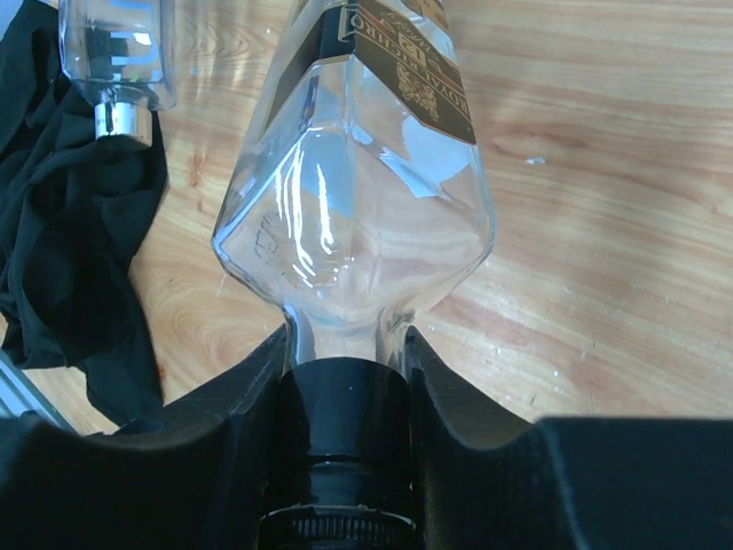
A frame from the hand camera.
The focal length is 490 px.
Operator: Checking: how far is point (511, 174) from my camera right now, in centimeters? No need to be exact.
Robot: Roughly 25 centimeters from the viewpoint.
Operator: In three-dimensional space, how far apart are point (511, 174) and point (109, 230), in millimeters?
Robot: 335 millimeters or so.
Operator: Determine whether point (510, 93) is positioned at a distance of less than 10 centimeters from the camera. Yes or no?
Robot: No
